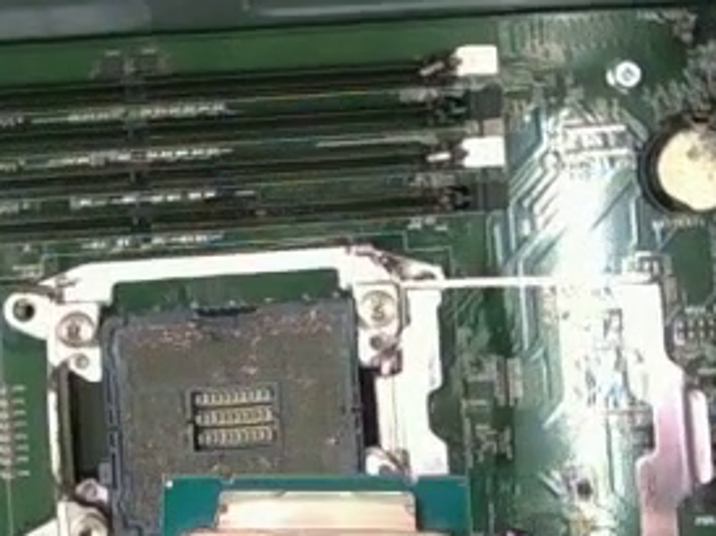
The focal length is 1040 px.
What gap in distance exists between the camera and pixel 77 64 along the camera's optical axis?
0.238 meters

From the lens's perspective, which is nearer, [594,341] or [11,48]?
[11,48]

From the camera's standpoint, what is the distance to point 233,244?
24.4cm

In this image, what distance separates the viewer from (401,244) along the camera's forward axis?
250mm

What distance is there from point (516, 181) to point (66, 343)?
0.370 feet

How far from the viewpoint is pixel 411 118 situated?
0.245 m

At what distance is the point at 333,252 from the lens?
9.69 inches

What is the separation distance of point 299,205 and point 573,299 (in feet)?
0.229

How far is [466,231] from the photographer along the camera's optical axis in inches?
9.93

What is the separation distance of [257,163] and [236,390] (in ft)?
0.175

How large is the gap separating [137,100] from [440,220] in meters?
0.077

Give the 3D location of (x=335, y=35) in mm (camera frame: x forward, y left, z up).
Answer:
(244, 5, 55)

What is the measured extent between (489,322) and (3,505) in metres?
0.122

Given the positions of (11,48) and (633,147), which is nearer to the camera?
(11,48)

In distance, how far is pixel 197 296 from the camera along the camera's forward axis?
0.795 ft

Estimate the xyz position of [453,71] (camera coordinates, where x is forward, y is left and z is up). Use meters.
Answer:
(0.237, -0.021, 0.045)

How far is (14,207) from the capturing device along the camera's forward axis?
237 millimetres

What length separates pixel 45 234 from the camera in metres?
0.238

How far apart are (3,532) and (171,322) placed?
0.063 metres

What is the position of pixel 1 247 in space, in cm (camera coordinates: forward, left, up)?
(23.7, 8.4, 0.5)
